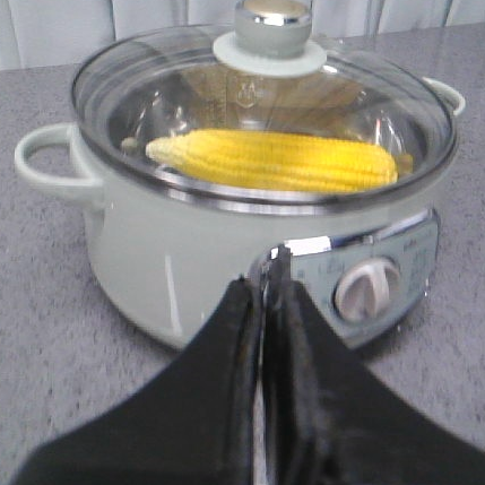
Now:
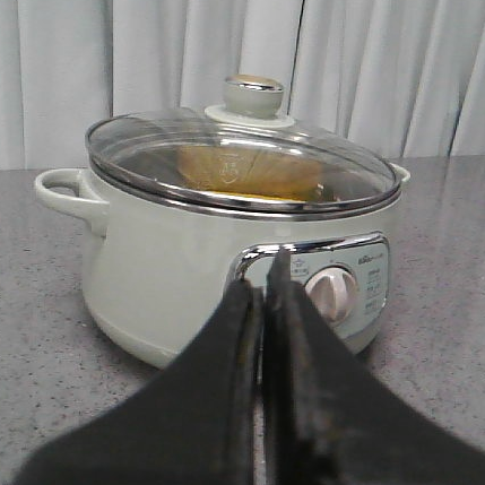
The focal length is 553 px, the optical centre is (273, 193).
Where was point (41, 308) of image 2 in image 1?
[48, 262]
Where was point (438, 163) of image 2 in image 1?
out of view
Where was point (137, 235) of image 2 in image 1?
[137, 223]
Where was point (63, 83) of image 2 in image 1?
out of view
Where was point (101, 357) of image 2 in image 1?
[115, 326]
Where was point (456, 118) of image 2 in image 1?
out of view
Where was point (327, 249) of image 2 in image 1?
[367, 242]
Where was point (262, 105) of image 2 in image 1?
[285, 42]
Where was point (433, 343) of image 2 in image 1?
[476, 291]
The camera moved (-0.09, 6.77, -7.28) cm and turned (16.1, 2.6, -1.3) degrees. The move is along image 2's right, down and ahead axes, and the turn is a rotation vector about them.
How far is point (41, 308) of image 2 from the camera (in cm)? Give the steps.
Match in image 1: (48, 262)
Lens distortion: small
Corrected for the turn = (48, 262) rotated by (-16.1, -2.6, 1.3) degrees = (-5, 427)
Parallax in y = 427 - 308 = 119 px
Pixels from centre = 427 - 193 = 234 px
Depth = (focal length × move down - pixels from centre × move ahead) / parallax = (553 × 6.77 - 234 × (-7.28)) / 119 = (3743.81 - (-1703.52)) / 119 = 5447.33 / 119 = 45.8 cm
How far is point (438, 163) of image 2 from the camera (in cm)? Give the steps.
Match in image 1: out of view, so can't triangulate
Depth by eye ≈ 104.0 cm
